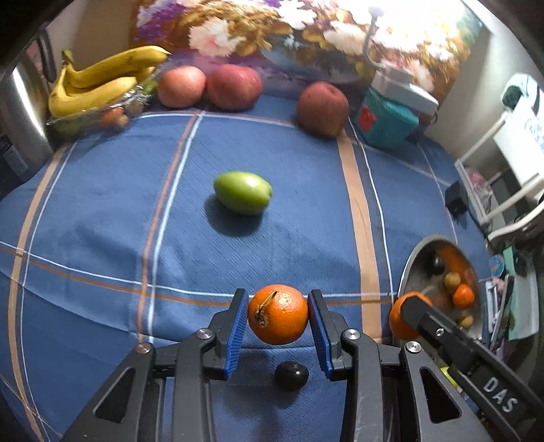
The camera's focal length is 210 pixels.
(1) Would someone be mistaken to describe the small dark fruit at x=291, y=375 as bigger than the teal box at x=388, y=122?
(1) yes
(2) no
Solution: 1
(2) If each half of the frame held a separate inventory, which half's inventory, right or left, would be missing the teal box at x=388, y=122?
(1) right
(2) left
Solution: 2
